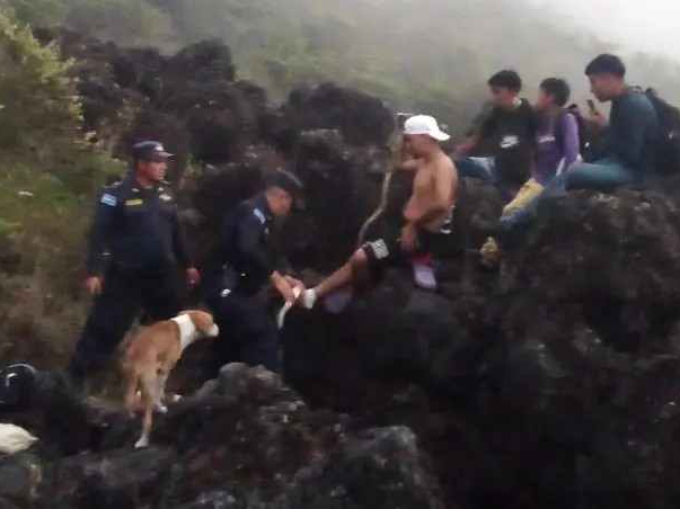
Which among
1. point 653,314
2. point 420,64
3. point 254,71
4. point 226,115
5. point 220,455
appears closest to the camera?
point 220,455

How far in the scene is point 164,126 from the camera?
1041 cm

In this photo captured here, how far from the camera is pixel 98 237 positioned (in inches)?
215

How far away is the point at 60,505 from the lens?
4074 mm

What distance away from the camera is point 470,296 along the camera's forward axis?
599 centimetres

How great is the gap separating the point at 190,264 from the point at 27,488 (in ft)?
7.28

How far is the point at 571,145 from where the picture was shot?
6.26m

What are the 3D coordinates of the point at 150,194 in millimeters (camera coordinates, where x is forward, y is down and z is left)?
(5572, -416, 1303)

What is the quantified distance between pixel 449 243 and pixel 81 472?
347cm

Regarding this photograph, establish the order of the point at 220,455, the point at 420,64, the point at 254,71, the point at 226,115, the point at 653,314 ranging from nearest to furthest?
1. the point at 220,455
2. the point at 653,314
3. the point at 226,115
4. the point at 254,71
5. the point at 420,64

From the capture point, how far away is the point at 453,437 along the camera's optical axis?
5.71 metres

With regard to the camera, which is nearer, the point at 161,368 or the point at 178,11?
the point at 161,368

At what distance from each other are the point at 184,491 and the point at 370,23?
32438 millimetres

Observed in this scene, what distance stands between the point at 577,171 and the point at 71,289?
4.83m

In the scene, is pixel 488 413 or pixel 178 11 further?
pixel 178 11

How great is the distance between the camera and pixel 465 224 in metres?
6.78

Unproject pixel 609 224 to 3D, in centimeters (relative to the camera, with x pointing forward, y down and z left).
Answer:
(506, -19, -173)

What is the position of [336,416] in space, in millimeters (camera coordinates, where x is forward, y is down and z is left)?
(4594, 928, 19)

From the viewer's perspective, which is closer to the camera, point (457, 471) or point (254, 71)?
point (457, 471)

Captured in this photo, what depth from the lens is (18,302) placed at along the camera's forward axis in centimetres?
702

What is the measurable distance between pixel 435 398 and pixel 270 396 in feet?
6.47

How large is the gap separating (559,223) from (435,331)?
1.23 metres

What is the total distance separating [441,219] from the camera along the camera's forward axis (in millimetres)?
5885
